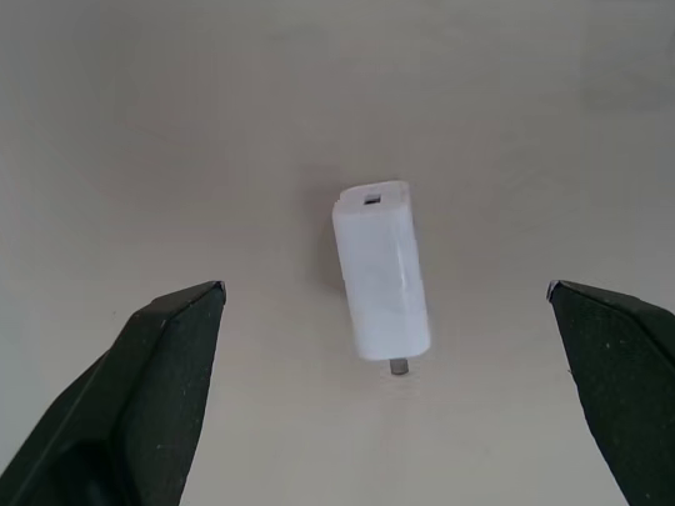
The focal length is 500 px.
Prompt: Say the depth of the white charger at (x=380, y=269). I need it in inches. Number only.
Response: 5.5

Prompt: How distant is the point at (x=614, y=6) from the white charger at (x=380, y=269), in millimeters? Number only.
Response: 98

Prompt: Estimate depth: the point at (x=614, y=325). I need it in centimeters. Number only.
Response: 7.9

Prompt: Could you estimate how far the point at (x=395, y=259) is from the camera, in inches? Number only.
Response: 5.4

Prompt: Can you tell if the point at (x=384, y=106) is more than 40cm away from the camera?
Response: Nope.

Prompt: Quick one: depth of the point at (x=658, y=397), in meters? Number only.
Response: 0.068

